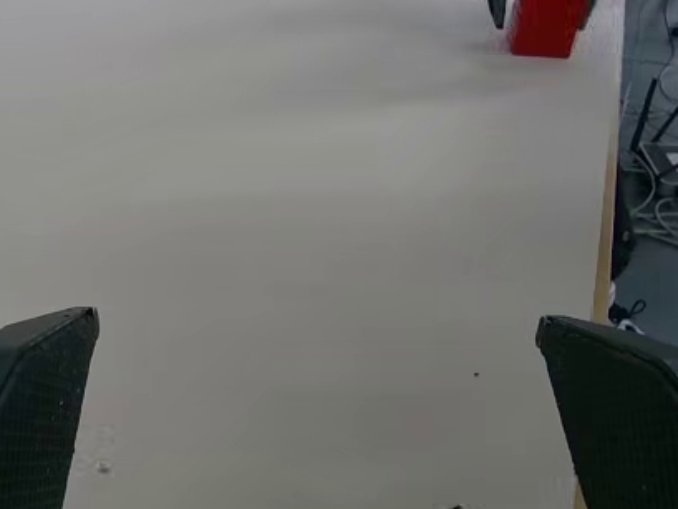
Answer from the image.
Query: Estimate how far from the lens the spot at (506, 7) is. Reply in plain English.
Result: Its depth is about 40.6 cm.
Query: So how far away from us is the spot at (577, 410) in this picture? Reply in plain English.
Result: Approximately 9.3 cm.
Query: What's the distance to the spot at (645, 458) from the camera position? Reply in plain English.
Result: 7.7 cm from the camera.
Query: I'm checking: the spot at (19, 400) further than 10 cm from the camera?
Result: no
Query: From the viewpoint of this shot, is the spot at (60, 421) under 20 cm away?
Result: yes
